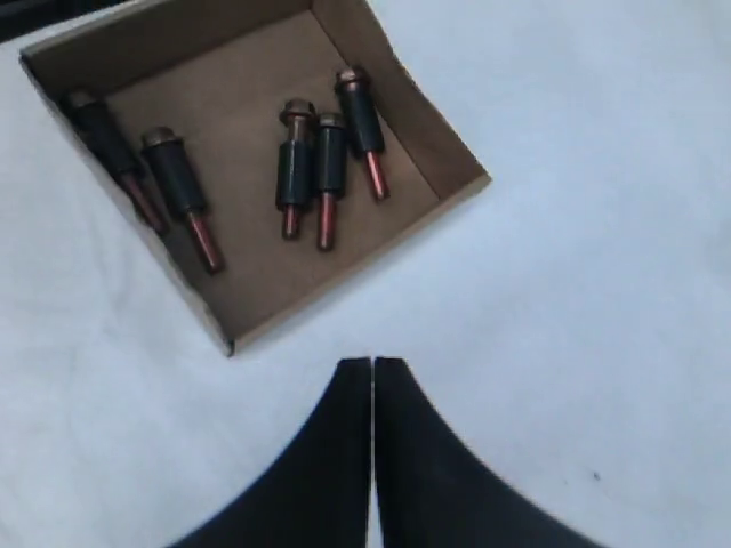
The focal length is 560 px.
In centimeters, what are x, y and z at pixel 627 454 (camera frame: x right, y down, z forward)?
(15.2, 11.9, 33.1)

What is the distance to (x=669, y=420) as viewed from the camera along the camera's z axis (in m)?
0.344

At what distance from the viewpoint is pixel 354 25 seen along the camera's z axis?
0.962ft

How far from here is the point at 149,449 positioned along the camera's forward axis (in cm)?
26.2

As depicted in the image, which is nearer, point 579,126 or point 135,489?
point 135,489

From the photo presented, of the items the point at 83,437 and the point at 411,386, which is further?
the point at 83,437

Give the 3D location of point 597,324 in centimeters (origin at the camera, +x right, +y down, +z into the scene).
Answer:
(14.0, 4.5, 34.4)

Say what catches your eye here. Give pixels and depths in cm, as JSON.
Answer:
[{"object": "black sleeve", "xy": [295, 171], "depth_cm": 29.1}, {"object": "copper-coloured bolt", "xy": [290, 219], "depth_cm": 29.1}, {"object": "box", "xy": [229, 91], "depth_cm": 30.6}]

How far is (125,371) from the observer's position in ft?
0.870

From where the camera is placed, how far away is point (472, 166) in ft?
0.920

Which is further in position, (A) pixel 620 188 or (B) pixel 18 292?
(A) pixel 620 188

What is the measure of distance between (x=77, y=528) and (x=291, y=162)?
0.193 metres

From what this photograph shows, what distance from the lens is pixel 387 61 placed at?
287mm

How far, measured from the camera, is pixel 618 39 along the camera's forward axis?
0.398 m

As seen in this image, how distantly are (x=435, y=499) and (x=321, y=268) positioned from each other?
23.5 centimetres

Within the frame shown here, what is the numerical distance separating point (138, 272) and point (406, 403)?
0.216 meters

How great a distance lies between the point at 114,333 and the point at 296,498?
22.7 cm

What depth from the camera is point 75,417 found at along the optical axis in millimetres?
256
